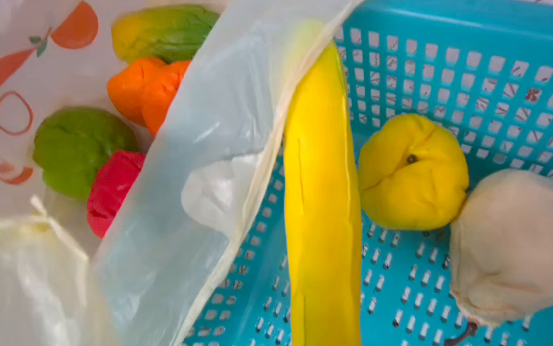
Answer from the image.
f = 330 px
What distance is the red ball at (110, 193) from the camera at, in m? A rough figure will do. Roughly 0.25 m from the viewpoint.
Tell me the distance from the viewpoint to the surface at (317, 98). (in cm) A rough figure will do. The surface at (317, 98) sits about 12 cm away.
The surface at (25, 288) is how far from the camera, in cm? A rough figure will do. I'd estimate 10 cm.
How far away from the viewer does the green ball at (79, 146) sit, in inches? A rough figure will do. 11 in, roughly.
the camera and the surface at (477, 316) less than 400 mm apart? Yes
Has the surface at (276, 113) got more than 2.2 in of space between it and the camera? Yes
